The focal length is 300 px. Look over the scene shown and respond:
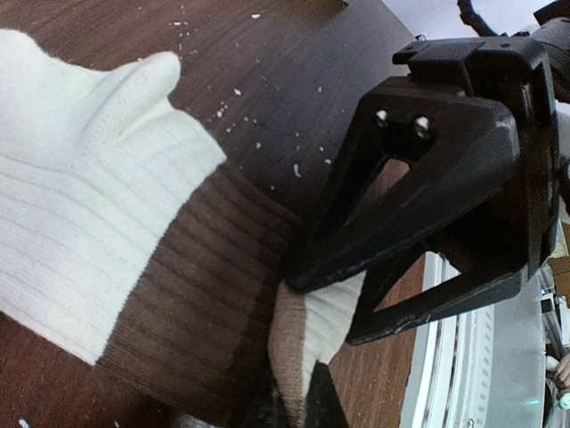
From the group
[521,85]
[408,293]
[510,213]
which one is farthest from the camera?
[408,293]

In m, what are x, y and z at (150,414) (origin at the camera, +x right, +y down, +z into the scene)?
(-0.042, 0.056, 0.069)

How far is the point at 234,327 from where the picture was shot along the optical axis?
91 millimetres

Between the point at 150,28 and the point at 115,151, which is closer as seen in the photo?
the point at 115,151

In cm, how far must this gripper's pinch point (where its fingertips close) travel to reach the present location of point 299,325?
2.5

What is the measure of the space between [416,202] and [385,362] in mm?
99

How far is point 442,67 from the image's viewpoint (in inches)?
3.12

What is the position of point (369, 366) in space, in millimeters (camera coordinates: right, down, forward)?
(36, 68, 127)

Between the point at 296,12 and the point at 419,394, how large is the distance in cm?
27.0

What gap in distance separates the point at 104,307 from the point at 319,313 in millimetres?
62

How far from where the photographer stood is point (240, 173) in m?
0.114

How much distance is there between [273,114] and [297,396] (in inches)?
4.68

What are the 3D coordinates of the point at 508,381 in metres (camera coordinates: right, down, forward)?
(0.239, 0.176, 0.242)

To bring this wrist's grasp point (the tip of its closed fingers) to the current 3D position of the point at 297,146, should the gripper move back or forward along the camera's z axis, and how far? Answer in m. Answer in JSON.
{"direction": "forward", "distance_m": 0.047}

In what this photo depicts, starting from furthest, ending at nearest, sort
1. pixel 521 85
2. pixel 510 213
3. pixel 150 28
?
pixel 150 28
pixel 510 213
pixel 521 85

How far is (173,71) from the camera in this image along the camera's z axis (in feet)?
0.264

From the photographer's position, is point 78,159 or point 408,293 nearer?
point 78,159

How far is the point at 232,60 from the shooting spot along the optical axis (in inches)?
5.18

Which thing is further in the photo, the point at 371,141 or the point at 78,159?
the point at 371,141

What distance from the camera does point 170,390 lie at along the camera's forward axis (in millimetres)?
73

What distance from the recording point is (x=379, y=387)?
0.128 metres

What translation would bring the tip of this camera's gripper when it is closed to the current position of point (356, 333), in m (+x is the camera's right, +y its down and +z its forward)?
(0.025, -0.007, 0.021)

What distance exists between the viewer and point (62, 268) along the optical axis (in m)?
0.061

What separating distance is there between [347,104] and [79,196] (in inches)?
6.49

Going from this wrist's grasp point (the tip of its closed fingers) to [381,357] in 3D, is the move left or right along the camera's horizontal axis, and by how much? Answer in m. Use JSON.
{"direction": "right", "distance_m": 0.043}

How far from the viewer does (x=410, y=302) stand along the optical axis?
11.0cm

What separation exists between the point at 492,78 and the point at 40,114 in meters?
0.136
